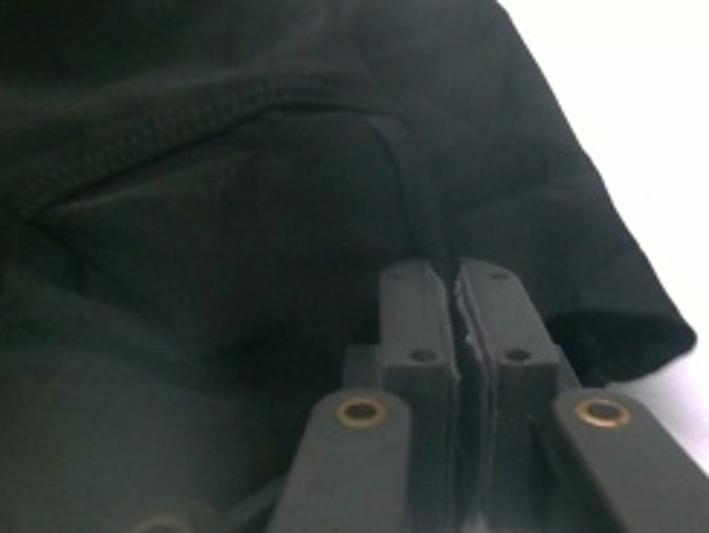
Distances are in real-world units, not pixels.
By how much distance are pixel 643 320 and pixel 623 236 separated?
0.028m

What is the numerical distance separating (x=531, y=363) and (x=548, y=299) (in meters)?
0.043

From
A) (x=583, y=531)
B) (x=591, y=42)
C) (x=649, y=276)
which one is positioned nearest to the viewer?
(x=583, y=531)

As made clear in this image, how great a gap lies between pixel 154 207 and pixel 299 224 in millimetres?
29

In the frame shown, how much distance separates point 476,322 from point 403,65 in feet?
0.345

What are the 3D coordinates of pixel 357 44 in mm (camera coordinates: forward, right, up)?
(176, 1, 62)

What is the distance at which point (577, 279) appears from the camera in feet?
0.375

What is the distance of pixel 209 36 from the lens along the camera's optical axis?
0.160 m

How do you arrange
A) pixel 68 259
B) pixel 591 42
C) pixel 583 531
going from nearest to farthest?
pixel 583 531
pixel 68 259
pixel 591 42

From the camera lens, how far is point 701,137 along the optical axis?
0.173 metres

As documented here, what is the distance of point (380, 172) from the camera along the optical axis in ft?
0.418

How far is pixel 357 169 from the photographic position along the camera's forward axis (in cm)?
12.7

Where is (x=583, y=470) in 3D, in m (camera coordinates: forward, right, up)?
(0.060, 0.022, -0.020)

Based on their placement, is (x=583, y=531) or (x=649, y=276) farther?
(x=649, y=276)

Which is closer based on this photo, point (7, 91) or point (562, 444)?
point (562, 444)

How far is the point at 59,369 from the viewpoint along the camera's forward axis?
0.133 m

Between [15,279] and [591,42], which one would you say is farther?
[591,42]

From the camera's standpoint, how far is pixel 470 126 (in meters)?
0.158

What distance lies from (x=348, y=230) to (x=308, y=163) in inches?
0.64

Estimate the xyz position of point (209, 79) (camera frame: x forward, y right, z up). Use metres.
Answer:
(0.139, -0.031, 0.041)

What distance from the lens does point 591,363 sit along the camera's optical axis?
0.104 metres

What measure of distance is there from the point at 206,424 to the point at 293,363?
2.0 cm

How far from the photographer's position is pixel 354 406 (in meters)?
0.072
